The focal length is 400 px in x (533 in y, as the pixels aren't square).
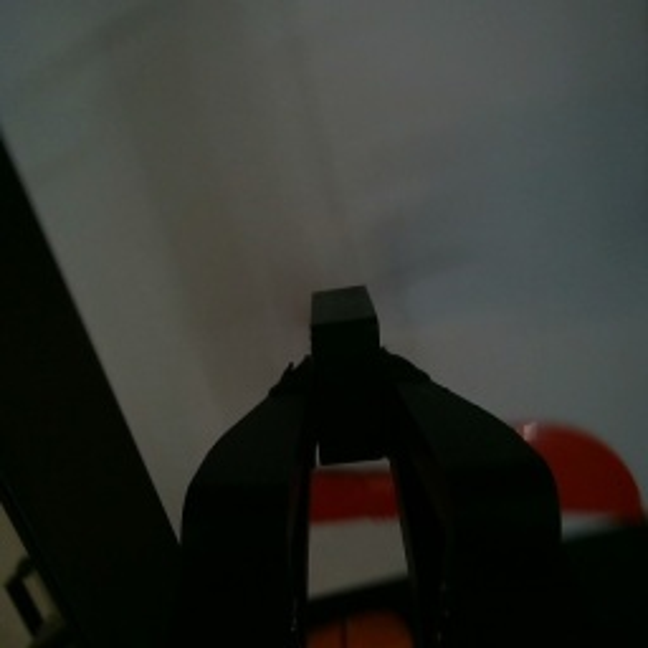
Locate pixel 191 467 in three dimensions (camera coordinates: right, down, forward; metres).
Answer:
(-0.085, 0.066, 0.246)

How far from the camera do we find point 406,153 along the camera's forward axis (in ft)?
0.602

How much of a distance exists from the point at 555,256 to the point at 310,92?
5.16 inches

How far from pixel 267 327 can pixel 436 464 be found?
14.0 centimetres

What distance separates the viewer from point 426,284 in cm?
19.9

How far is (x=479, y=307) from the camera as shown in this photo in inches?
7.84

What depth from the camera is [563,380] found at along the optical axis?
0.677ft

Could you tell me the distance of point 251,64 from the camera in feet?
0.566

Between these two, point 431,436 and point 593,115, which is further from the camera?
point 593,115

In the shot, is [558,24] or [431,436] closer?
[431,436]

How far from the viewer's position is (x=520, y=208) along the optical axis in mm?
186

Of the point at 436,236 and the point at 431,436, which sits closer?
the point at 431,436

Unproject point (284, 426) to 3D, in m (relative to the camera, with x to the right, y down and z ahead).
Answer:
(-0.010, 0.018, 0.094)

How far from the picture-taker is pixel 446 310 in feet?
0.661

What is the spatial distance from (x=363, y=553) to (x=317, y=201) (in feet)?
0.512

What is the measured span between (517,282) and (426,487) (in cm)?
13.3

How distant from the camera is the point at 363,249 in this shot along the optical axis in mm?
197

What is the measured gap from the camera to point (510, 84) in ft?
0.565

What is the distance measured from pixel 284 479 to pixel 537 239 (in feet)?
0.546

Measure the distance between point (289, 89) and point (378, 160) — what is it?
0.153 feet

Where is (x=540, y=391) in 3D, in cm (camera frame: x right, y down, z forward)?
(11.4, 2.6, 20.9)
